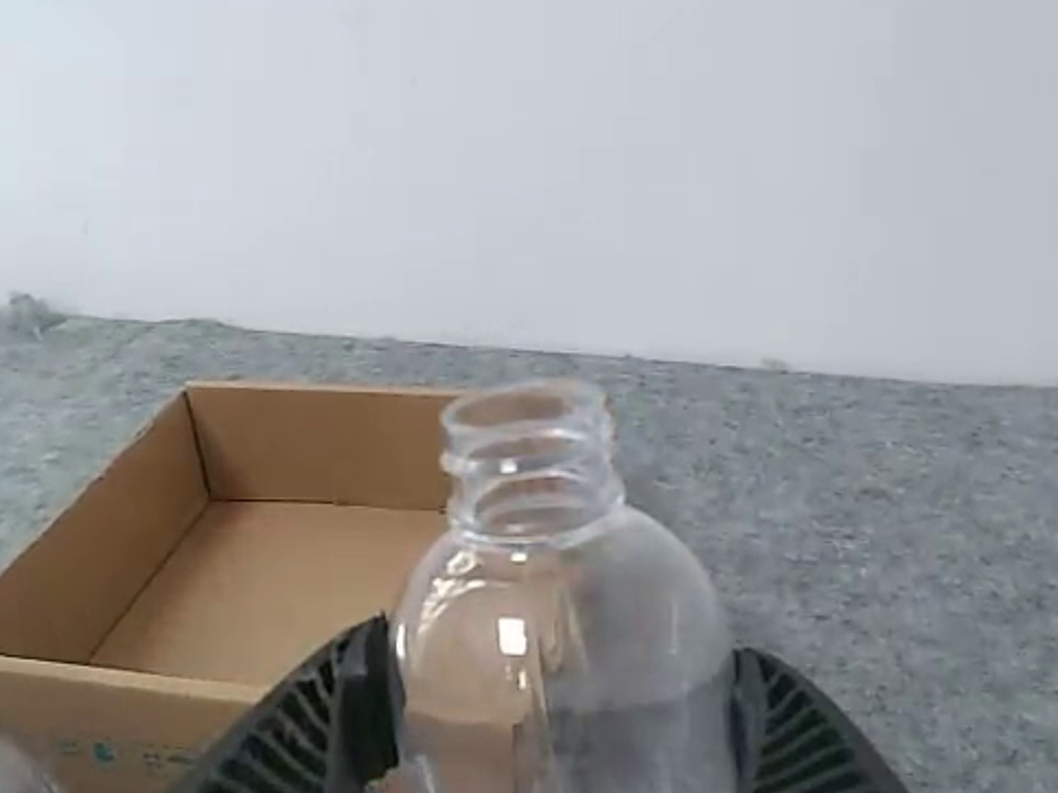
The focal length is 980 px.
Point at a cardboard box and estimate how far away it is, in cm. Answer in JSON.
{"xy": [268, 515], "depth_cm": 36.3}
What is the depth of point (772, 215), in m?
0.412
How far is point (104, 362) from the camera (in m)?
0.489
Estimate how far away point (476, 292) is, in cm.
46.8
